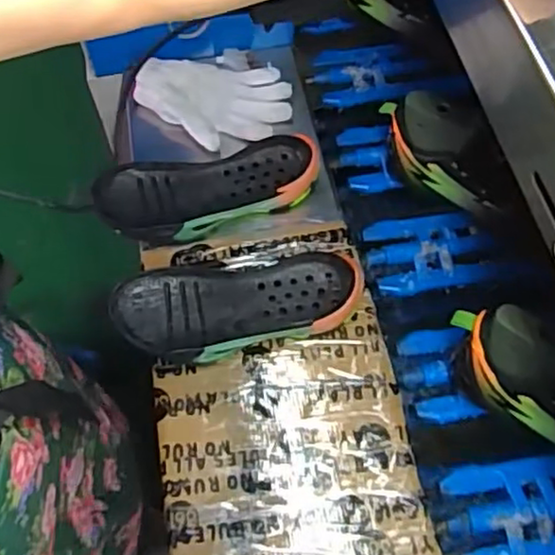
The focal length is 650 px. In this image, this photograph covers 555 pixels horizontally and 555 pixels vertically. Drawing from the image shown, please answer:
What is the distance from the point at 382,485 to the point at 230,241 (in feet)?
0.963

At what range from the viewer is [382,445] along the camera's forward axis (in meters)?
0.666

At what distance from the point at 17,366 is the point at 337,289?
345 millimetres

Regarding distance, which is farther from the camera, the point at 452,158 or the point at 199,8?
the point at 452,158

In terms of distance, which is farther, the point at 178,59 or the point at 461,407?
the point at 178,59

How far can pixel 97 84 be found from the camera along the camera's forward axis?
0.846 m

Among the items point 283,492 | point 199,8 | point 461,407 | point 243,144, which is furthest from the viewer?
point 243,144

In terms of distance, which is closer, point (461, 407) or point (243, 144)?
point (461, 407)

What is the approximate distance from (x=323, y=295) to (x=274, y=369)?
0.092 metres

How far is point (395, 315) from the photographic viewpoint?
959 mm

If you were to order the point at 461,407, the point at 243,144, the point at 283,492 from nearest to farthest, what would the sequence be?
the point at 283,492 < the point at 461,407 < the point at 243,144

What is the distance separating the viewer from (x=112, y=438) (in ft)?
2.403

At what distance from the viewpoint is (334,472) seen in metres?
0.655

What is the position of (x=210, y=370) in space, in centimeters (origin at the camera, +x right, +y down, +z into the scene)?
(-7.2, 9.1, 68.6)

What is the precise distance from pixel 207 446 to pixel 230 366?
0.265 ft

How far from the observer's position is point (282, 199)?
0.736 metres

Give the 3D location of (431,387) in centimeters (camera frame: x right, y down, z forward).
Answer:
(15.6, 10.8, 72.2)

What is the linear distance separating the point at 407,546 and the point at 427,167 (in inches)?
15.17

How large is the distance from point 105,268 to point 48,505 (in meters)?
0.986

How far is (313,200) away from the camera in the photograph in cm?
78.0

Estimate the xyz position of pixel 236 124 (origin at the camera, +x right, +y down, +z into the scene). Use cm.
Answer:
(-5.3, -19.7, 80.8)

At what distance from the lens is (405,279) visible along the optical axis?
0.770 meters

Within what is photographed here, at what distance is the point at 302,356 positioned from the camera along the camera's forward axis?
69.8cm
